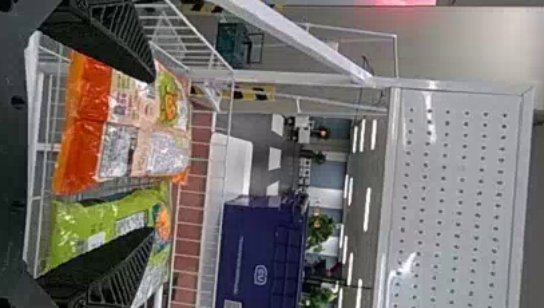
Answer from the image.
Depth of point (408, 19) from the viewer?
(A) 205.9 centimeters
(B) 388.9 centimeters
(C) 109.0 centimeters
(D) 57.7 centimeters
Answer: A
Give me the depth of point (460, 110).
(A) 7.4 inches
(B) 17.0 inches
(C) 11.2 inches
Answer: B
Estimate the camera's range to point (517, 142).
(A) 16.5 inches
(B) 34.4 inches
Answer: A
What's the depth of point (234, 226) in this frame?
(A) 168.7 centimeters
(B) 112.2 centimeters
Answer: B
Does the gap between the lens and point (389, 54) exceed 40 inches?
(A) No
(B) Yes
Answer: B
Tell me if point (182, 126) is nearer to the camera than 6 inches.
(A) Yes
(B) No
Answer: B
